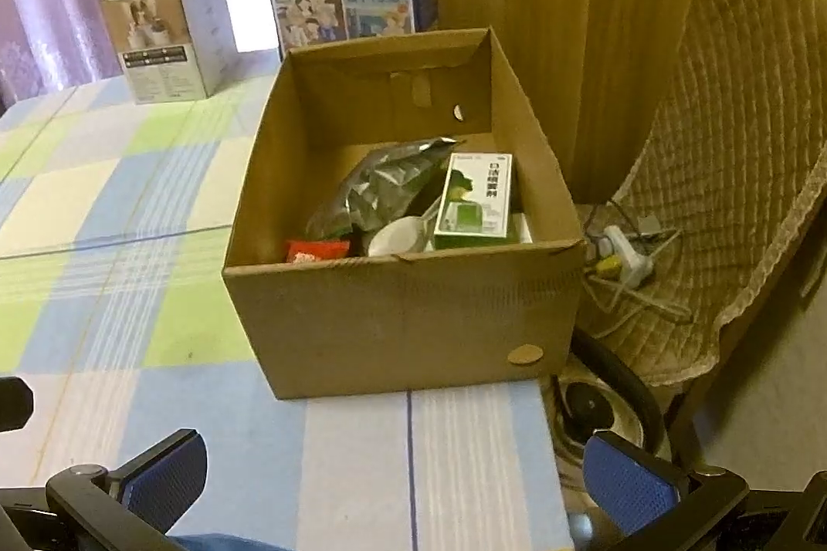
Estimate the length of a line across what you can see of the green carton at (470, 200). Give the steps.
Real size ≈ 5.6 cm
Edges: (441, 200), (509, 201)
Size in pixels = √((509 - 441)² + (201 - 200)²) = 68 px
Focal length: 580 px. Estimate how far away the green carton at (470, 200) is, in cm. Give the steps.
Distance = focal length × real size / size in pixels = 580 × 5.6 / 68 = 47.8 cm
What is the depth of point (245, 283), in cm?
33.0
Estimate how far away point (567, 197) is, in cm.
35.3
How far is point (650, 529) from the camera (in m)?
0.070
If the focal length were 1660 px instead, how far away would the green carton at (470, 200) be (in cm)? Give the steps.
Distance = focal length × real size / size in pixels = 1660 × 5.6 / 68 = 136.7 cm
